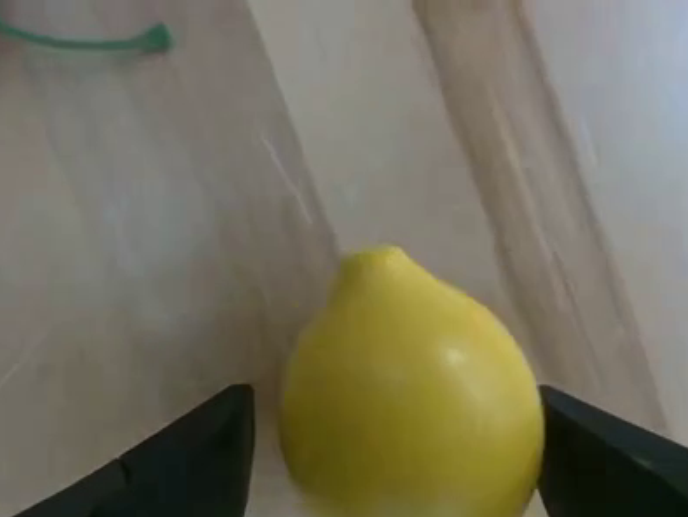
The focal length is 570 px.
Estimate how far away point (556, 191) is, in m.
0.121
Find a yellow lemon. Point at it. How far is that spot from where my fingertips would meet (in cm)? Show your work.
Where the fingertips would meet: pixel (407, 413), depth ≈ 10.9 cm
Yellow lemon: pixel (411, 404), depth ≈ 8.4 cm
Ahead = object depth − fingertip depth = 8.4 − 10.9 = -2.5 cm
Right of the fingertips ≈ -0.2 cm
Down from the fingertips ≈ -0.5 cm
Distance = √(ahead² + right² + down²) = √((-2.5)² + (-0.2)² + (-0.5)²) = 2.6 cm
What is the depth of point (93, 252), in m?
0.106
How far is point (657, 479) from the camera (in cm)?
7.2
